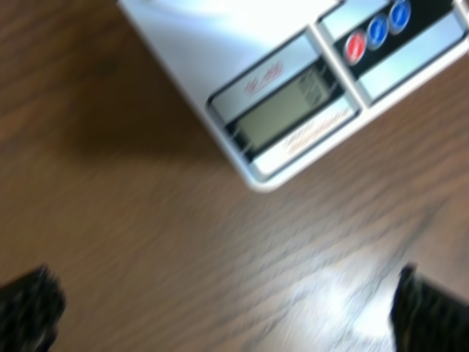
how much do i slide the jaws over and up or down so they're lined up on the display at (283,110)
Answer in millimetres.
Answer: Translate 30 millimetres right and 16 millimetres up.
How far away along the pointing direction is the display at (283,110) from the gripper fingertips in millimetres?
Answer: Looks like 118 millimetres.
